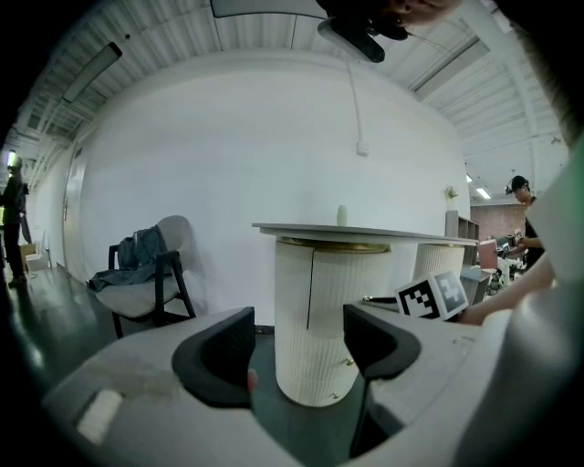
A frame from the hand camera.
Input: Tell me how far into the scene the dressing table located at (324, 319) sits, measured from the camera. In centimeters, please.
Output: approximately 30.7 cm
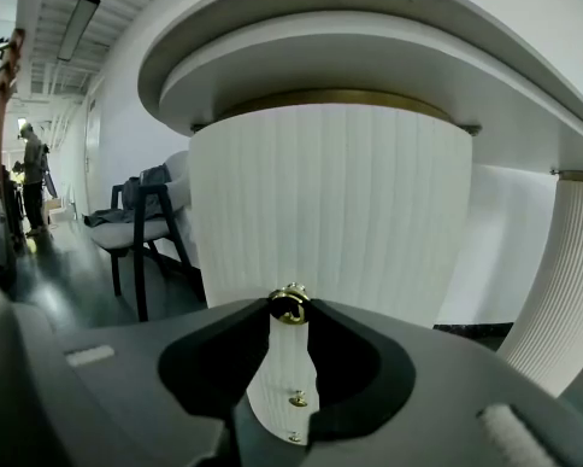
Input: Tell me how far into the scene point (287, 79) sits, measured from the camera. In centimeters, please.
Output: approximately 9.4 cm
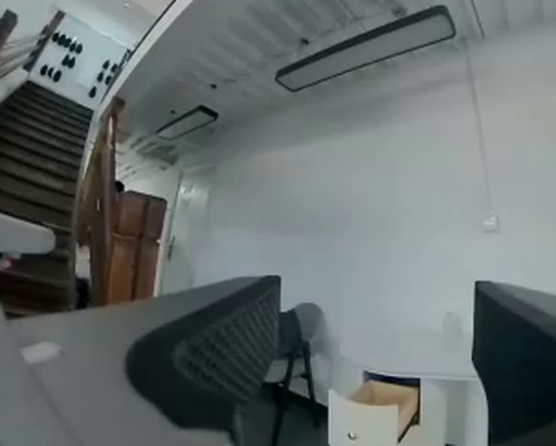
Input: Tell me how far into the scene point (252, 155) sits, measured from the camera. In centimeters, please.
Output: approximately 288.4 cm
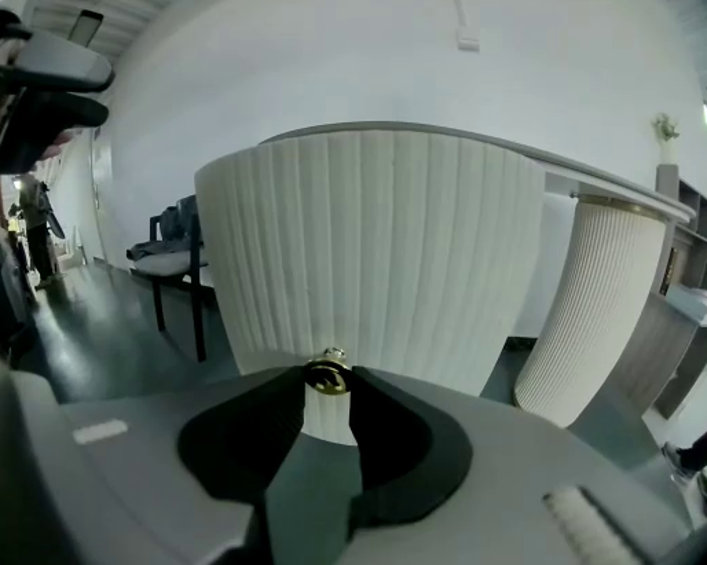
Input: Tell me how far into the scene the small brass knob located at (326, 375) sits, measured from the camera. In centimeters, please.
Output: approximately 10.4 cm
